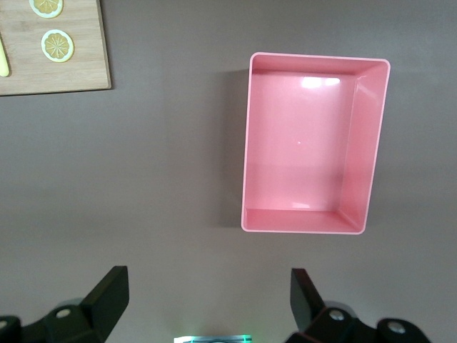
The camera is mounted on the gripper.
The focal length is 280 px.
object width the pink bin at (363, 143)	25.4 cm
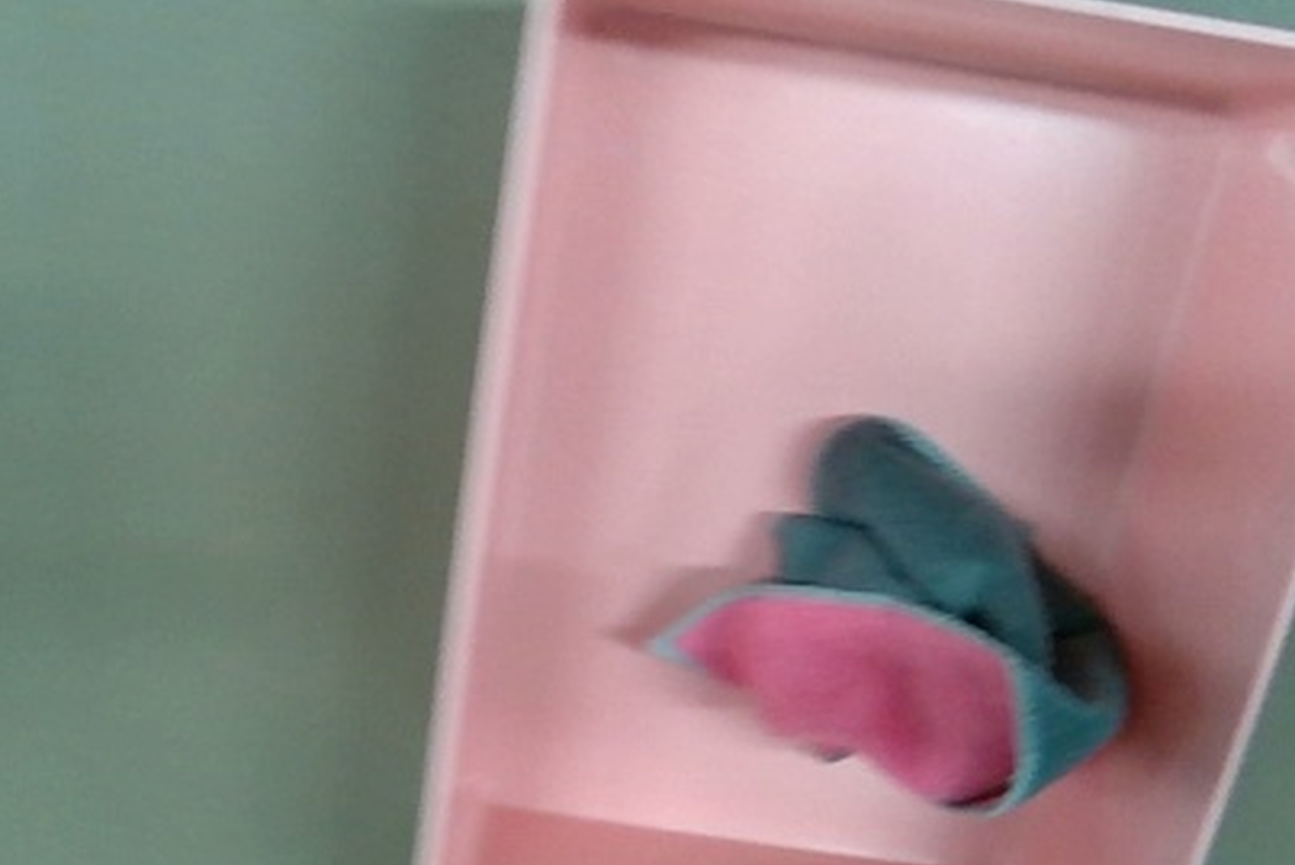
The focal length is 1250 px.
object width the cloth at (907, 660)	12.7 cm
